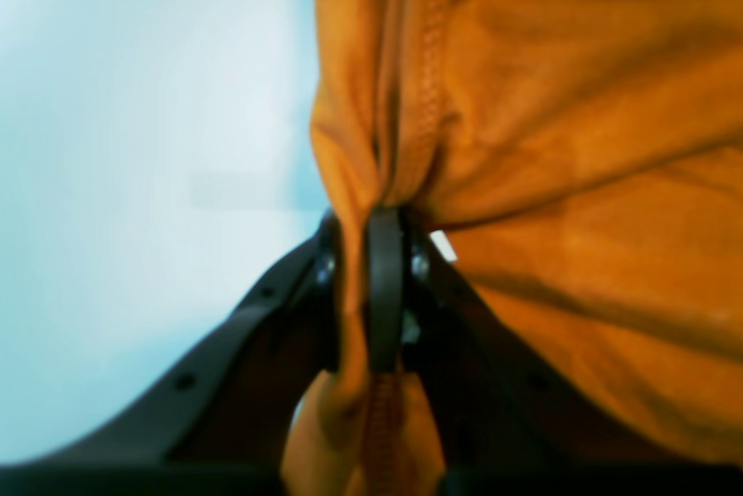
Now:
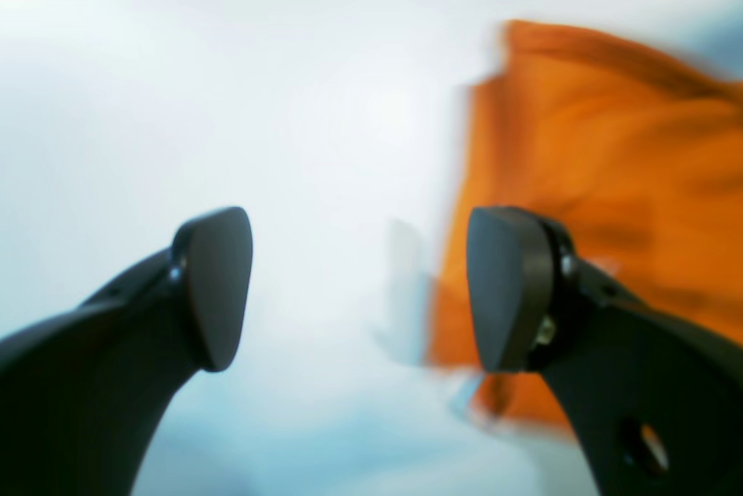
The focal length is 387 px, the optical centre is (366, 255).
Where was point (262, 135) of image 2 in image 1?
out of view
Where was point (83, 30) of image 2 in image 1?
out of view
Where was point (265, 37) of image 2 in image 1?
out of view
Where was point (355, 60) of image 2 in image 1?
out of view
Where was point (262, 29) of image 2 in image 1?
out of view
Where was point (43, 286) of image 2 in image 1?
out of view
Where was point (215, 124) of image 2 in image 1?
out of view
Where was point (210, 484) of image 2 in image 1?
out of view
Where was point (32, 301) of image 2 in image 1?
out of view
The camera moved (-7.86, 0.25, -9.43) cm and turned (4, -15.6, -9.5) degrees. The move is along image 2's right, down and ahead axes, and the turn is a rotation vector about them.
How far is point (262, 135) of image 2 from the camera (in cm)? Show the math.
In image 1: out of view, so can't triangulate
Depth ≈ 23.6 cm
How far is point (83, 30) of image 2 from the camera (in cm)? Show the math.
In image 1: out of view, so can't triangulate
Depth ≈ 25.1 cm
